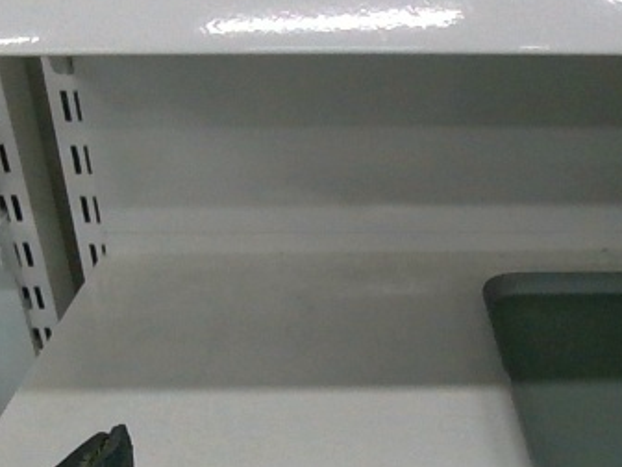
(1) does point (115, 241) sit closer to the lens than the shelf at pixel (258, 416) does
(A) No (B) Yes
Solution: A
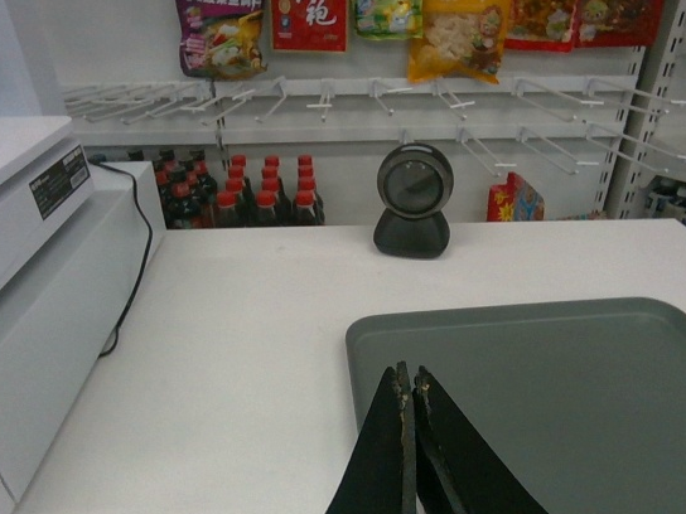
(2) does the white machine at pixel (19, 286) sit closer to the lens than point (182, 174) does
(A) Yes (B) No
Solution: A
